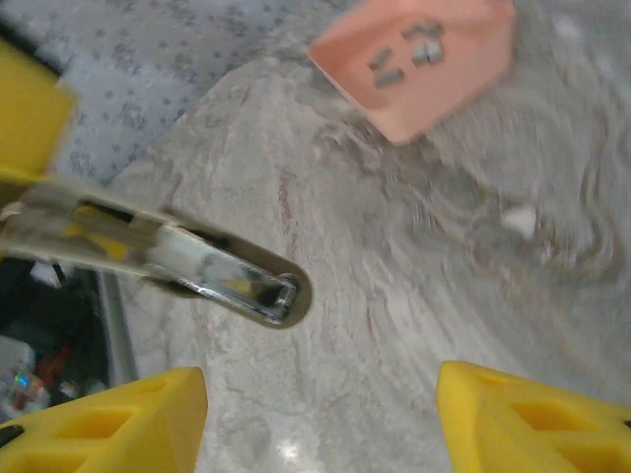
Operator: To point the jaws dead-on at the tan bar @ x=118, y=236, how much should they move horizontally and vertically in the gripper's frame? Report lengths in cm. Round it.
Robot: Left: 6 cm, then up: 2 cm.
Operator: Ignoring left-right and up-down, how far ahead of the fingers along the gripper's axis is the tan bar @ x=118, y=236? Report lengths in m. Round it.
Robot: About 0.04 m.
